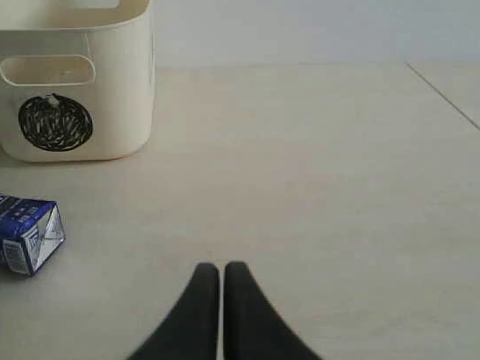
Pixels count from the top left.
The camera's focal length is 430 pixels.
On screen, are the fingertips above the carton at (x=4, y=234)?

No.

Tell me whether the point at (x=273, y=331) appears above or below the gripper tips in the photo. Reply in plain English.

In the photo, the point at (x=273, y=331) is below the gripper tips.

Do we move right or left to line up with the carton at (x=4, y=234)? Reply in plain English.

The side of the gripper that the carton at (x=4, y=234) is on is the left.

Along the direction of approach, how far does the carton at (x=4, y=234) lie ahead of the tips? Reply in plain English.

The forward distance from the fingertips along the tool axis to the carton at (x=4, y=234) is 0.179 metres.

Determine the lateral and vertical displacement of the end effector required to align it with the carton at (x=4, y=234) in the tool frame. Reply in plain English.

Aligning the claw with the carton at (x=4, y=234) in the end effector's frame takes 0.156 metres to the left and 0.076 metres down.

